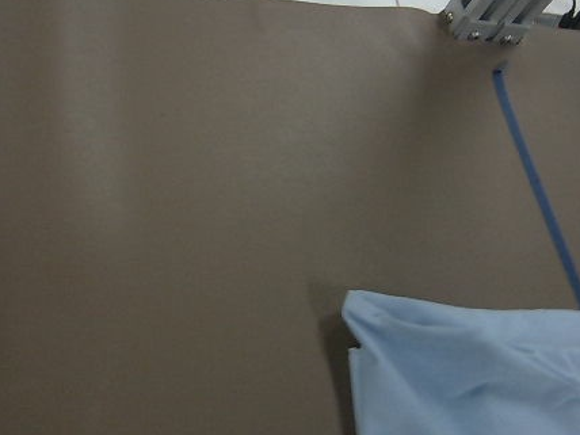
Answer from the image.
Distance of pixel column 540, row 262 from the lens, in inches? A rough figure will do.

18 in

camera to pixel column 334, row 289 distance pls
Report lengths in inches. A rough figure will do.

16 in

Estimate the true distance between pixel column 324, row 309 and pixel column 522, row 48. Report lengths in inches. A rough figure will do.

12 in

Work out how far pixel column 348, row 297 is from the camera's viewpoint. Report lengths in inches. A rough figure will do.

15 in

Tell which is farther away: pixel column 324, row 309 or pixel column 522, row 48.

pixel column 522, row 48

Is distance camera to pixel column 236, row 386 smaller than 6 in? True or false?

false

depth of pixel column 473, row 392
Report lengths in inches. A rough figure will do.

15 in

